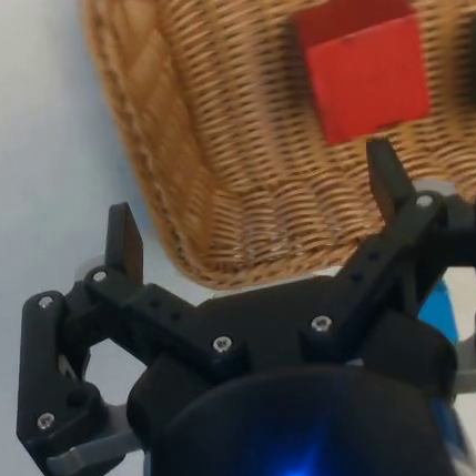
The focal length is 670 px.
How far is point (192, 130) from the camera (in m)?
0.382
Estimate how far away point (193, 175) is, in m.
0.385
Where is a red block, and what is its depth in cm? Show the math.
Pixel: (361, 44)
Edge pixels: (310, 78), (420, 49)
Apparent size = √((420 - 310)² + (78 - 49)²) = 114 px
True size ≈ 4.8 cm
Distance from the camera = focal length × true size / apparent size = 670 × 4.8 / 114 = 28.2 cm
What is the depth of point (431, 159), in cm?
38.9
